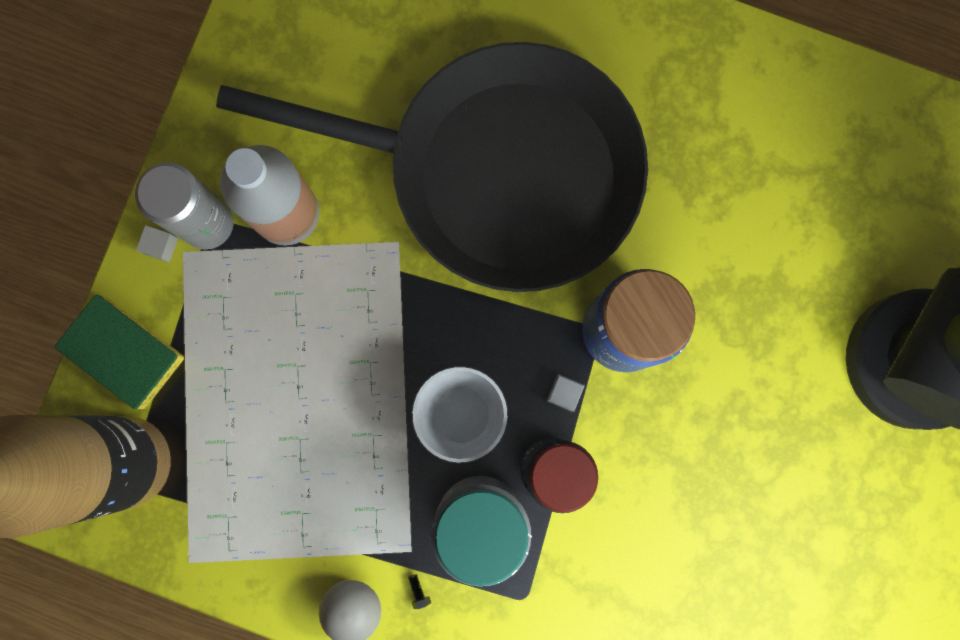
I'd like the distance from the camera to the bottle seen at x=269, y=194. Measure in mm. A rough figure will do. Leave out the unit.
Answer: 825
What distance separates the block seen at x=565, y=393 from the camera? Measure in mm. A rough figure will do. Leave out the unit.
Answer: 927
What's the distance from my viewpoint to pixel x=771, y=491? Measure in mm. A rough figure will do. Leave out the unit.
Answer: 946
Give me the range from the camera to the jar seen at x=559, y=475. Measure in mm. A rough figure will do. Leave out the unit.
Answer: 809
Report the depth value at pixel x=734, y=564. Measure in mm. A rough figure will do. Leave out the unit.
Answer: 939
